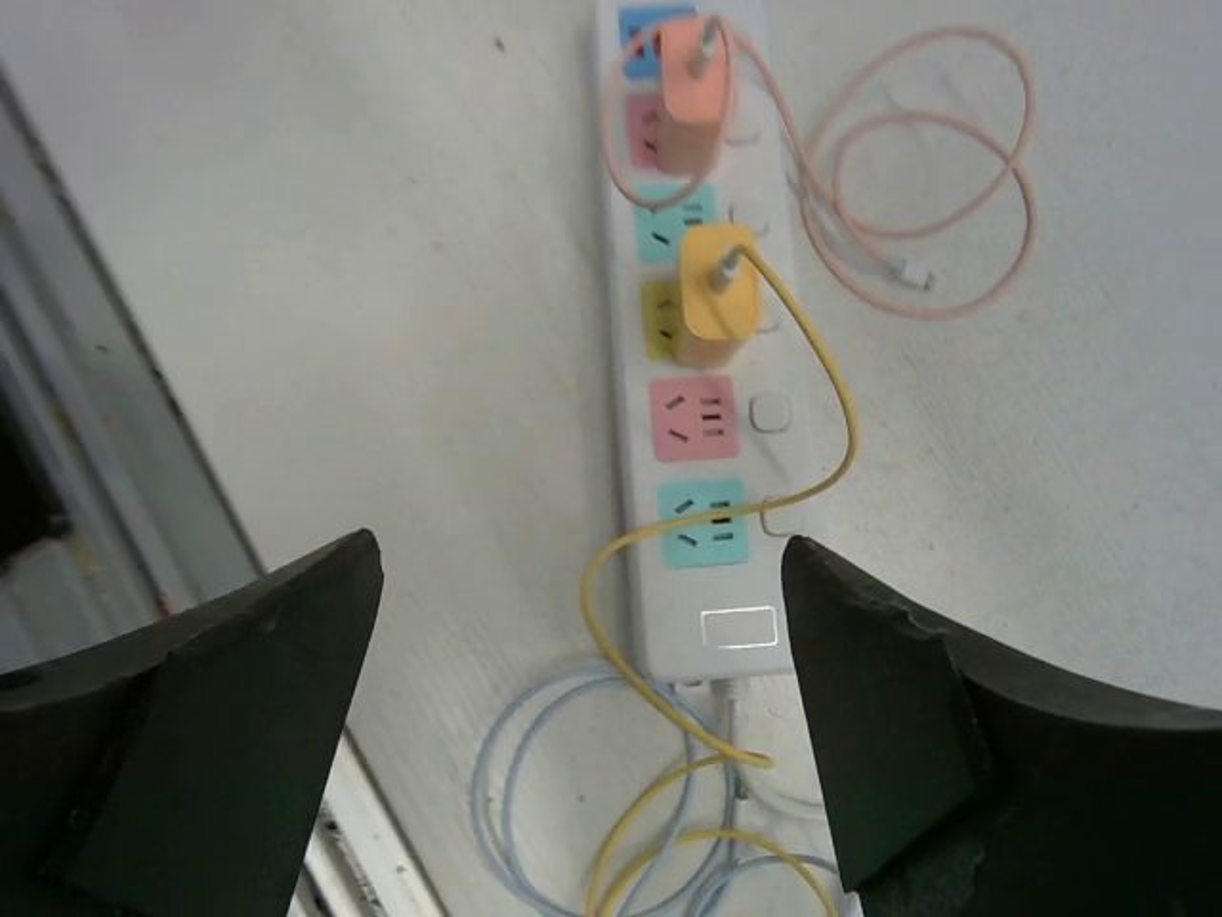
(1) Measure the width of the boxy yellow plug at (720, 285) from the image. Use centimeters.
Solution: 3 centimeters
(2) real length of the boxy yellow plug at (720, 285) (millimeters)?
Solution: 54 millimeters
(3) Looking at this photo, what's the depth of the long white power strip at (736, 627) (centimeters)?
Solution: 29 centimeters
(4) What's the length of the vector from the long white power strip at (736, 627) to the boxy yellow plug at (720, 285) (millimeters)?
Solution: 129 millimeters
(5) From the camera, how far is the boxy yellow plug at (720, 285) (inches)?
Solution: 10 inches
